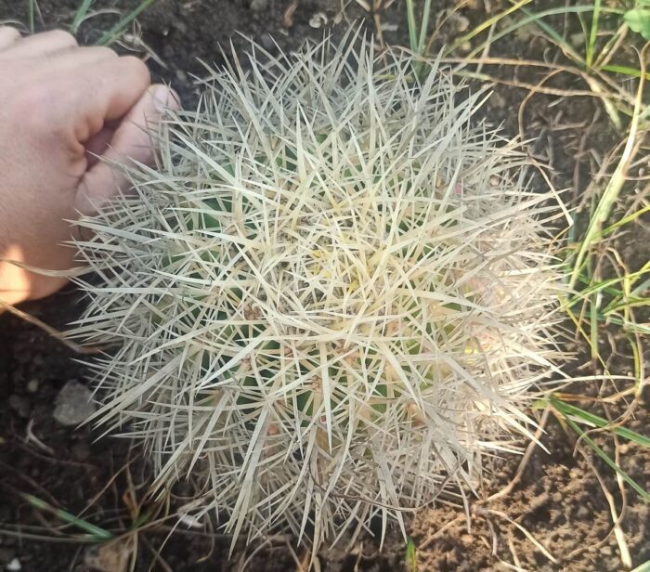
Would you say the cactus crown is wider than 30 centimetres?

No

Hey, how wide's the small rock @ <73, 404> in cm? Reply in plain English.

The width of the small rock @ <73, 404> is 2.0 centimetres.

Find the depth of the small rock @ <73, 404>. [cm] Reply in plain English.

The camera's distance to the small rock @ <73, 404> comes out to 41.1 centimetres.

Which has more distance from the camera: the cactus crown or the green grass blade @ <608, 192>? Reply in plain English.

Of the green grass blade @ <608, 192> and the cactus crown, the more remote from the camera is the green grass blade.

